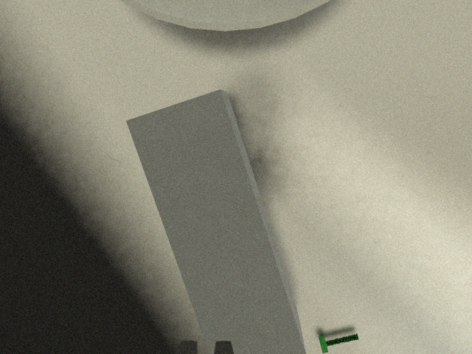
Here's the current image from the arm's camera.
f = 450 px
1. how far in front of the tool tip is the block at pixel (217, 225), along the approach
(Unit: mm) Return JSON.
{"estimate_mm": 86}
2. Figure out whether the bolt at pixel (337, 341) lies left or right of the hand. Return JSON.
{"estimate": "right"}
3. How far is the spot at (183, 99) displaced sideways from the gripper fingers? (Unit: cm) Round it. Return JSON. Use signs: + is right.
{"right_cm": -3}
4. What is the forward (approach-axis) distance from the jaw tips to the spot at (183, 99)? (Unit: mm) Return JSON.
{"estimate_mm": 134}
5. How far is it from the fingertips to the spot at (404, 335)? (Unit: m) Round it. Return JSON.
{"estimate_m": 0.18}
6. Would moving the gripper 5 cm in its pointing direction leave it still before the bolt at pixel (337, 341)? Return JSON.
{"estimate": true}
